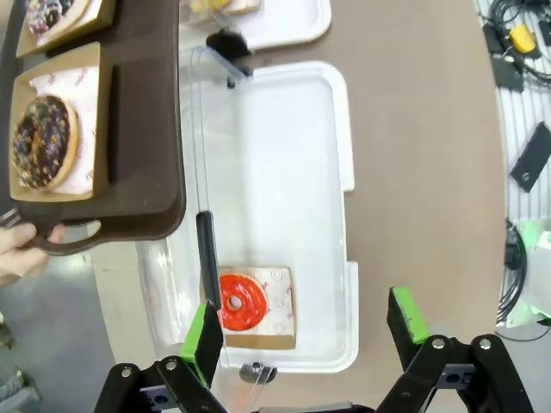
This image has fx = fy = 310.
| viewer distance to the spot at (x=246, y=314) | 442 mm |
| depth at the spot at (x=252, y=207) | 455 mm |
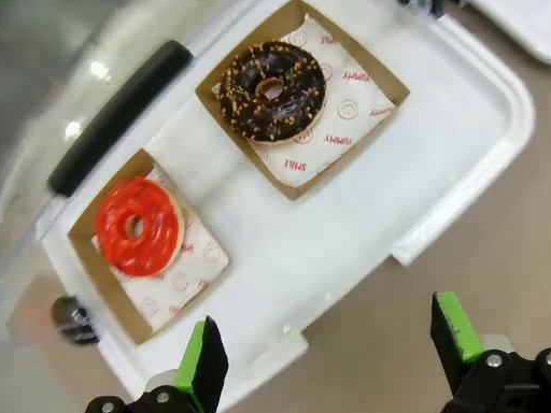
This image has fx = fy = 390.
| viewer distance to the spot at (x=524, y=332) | 274 mm |
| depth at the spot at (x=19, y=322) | 414 mm |
